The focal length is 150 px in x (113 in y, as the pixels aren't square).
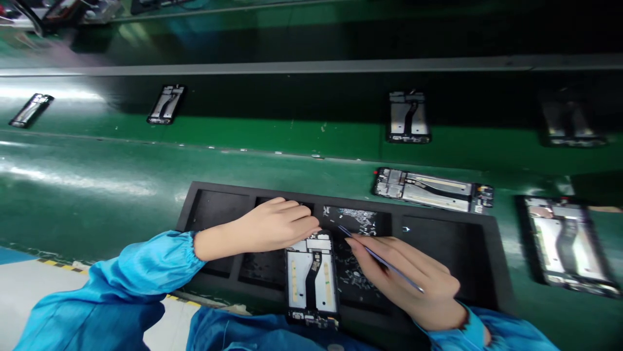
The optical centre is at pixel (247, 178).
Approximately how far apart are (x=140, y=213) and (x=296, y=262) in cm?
33.3

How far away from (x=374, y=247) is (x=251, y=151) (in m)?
0.293

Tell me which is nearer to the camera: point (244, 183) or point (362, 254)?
point (362, 254)

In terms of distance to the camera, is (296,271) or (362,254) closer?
(362,254)

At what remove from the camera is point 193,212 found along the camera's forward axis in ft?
1.040

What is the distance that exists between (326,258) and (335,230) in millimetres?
61

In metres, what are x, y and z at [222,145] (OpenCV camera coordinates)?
(-0.059, -0.105, 0.372)

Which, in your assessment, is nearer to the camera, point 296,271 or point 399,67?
point 296,271

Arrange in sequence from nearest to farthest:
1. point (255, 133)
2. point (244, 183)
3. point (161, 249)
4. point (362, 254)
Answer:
1. point (362, 254)
2. point (161, 249)
3. point (244, 183)
4. point (255, 133)

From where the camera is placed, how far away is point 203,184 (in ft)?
1.023

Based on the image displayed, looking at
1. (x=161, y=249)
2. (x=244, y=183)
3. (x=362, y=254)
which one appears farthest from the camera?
(x=244, y=183)

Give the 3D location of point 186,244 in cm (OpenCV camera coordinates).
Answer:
(-9.0, 13.0, 23.0)

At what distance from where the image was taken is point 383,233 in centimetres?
26.2

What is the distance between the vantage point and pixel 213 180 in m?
0.337

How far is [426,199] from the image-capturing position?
275 millimetres

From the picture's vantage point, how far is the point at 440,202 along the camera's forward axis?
10.68 inches

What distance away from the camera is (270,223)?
208mm

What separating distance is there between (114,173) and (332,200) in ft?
1.627

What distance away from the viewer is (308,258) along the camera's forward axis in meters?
0.243

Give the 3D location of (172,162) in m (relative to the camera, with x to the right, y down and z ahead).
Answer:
(-0.179, -0.051, 0.370)

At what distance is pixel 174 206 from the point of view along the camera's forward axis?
0.341 m

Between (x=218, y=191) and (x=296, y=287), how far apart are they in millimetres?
237

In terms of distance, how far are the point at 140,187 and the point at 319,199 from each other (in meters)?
0.390
